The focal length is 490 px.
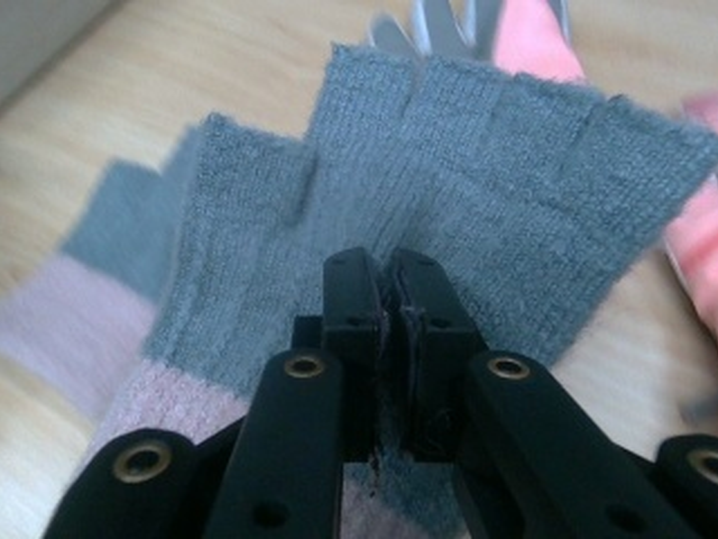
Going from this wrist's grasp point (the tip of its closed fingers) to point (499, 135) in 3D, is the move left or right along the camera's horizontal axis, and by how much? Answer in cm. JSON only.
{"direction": "right", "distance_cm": 2.7}

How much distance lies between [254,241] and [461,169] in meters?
0.05

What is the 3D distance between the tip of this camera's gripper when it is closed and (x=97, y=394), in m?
0.14

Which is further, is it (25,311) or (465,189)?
(25,311)

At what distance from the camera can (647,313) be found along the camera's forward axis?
0.722ft

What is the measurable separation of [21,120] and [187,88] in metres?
0.11

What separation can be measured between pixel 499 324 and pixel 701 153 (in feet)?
0.16

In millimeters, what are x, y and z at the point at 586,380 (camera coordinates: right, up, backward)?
(94, -46, -207)

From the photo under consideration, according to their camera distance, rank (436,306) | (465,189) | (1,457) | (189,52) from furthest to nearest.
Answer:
(189,52), (1,457), (465,189), (436,306)

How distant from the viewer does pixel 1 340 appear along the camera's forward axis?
19.7cm

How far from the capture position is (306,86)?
0.970 ft

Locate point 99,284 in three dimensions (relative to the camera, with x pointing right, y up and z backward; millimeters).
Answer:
(-119, -7, -215)

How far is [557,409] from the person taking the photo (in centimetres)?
6.3

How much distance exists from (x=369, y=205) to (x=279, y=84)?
0.22 metres

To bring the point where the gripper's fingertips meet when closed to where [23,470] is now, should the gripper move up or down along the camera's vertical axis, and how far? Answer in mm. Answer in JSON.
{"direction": "down", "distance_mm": 76}

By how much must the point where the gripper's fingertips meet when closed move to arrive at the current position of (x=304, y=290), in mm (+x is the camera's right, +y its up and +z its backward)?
(-14, 4, 5)

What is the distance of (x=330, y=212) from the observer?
0.11 meters

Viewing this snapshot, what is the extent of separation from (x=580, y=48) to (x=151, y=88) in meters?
0.27

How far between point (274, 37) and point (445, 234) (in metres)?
0.27

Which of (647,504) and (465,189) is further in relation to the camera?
(465,189)

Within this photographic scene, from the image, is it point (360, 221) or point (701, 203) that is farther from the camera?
point (701, 203)

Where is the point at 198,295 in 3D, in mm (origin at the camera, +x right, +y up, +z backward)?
(-38, -6, -112)

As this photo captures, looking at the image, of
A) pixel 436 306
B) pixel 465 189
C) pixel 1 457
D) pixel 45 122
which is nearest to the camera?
pixel 436 306

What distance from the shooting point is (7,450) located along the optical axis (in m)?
0.20

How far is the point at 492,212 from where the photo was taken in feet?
0.34

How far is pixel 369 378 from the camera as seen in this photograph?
0.249ft

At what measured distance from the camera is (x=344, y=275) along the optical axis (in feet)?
0.30
